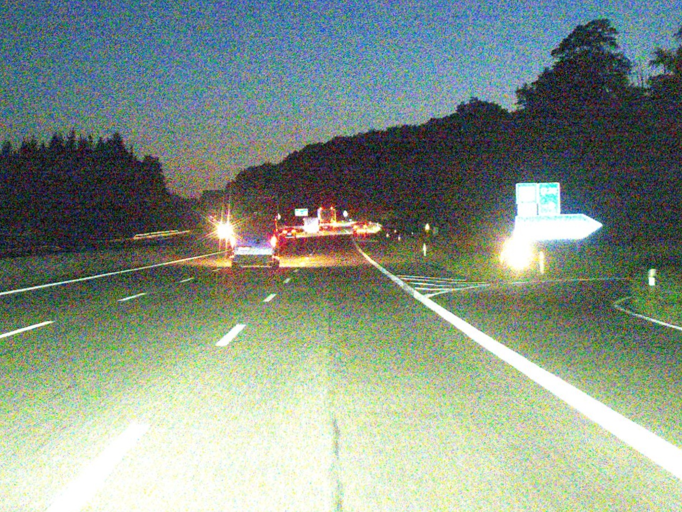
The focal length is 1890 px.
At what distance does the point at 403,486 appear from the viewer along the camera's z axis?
11671 mm

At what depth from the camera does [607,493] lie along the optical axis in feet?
37.5

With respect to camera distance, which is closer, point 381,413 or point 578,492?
point 578,492

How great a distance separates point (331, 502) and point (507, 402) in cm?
703

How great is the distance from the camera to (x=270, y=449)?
1370cm

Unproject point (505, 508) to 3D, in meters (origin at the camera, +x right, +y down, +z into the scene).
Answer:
(0.93, 1.43, 10.72)

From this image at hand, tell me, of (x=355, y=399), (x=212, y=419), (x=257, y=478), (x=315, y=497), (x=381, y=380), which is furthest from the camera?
(x=381, y=380)

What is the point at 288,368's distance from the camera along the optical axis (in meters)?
22.1

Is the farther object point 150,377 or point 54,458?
point 150,377

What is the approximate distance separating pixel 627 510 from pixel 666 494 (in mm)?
721

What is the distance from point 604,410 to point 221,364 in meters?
6.83

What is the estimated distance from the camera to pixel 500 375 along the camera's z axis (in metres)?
21.2

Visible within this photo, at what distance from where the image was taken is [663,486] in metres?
11.8

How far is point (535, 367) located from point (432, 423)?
286 inches

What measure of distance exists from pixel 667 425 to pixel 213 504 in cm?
602

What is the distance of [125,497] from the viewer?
1112cm

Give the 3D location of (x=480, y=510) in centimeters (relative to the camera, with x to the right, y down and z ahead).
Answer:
(79, 142, 1064)

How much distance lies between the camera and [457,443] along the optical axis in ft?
46.0

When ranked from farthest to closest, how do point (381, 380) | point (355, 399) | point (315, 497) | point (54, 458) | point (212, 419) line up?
point (381, 380) → point (355, 399) → point (212, 419) → point (54, 458) → point (315, 497)

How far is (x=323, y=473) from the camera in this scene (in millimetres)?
12367

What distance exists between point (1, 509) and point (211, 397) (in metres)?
7.58

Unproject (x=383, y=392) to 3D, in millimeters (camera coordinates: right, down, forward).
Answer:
(428, 1347, 18759)

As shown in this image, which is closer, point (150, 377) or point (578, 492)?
point (578, 492)
